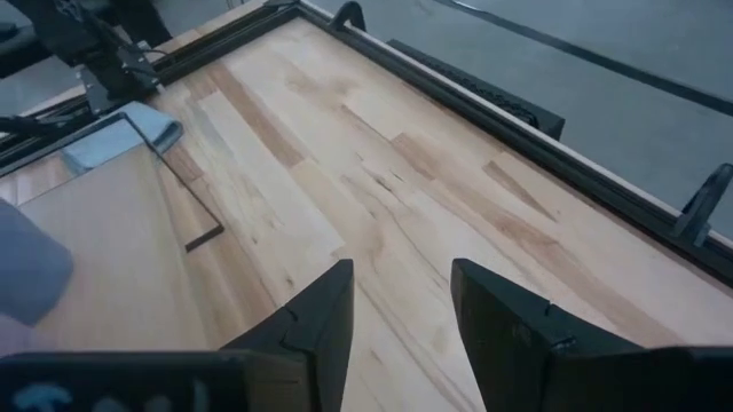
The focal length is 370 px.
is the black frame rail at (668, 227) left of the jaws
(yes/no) no
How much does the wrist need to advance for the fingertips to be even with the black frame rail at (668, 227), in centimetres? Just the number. 21.5
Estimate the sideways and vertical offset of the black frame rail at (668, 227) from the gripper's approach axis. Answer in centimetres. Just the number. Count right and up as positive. 26.5, -7.9
